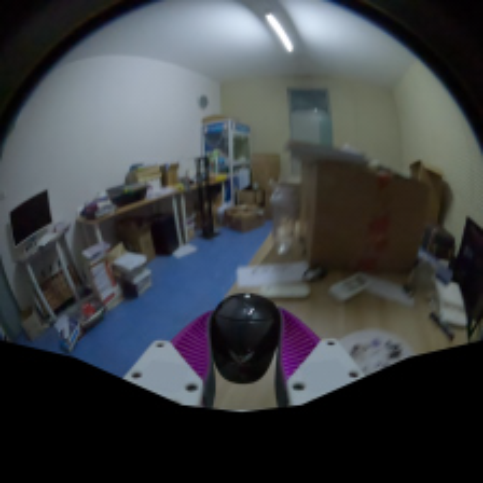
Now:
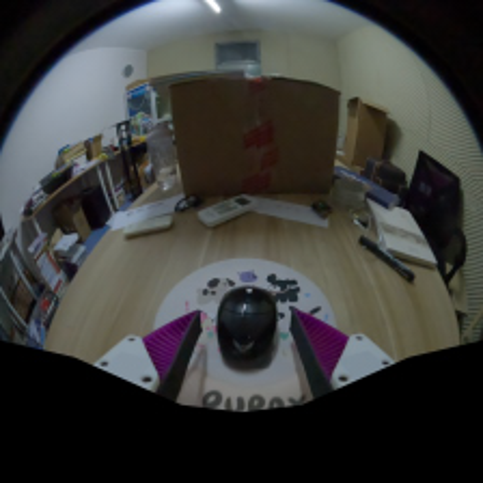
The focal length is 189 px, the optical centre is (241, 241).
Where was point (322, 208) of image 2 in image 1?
[409, 288]
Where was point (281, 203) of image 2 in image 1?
[384, 283]
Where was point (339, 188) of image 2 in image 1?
[420, 271]
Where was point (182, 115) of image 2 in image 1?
[325, 194]
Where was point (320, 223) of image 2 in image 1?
[409, 301]
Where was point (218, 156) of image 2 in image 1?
[347, 237]
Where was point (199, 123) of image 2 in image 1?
[338, 206]
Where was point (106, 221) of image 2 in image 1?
[174, 251]
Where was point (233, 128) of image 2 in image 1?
[363, 216]
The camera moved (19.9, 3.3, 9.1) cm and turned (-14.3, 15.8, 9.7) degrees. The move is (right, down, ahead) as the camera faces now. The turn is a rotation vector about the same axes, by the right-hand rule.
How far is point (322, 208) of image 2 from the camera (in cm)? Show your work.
In image 1: (409, 288)
Lens distortion: too large to triangulate
Depth ≈ 41.9 cm
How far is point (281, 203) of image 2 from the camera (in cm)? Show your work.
In image 1: (384, 283)
Lens distortion: too large to triangulate
Depth ≈ 45.5 cm
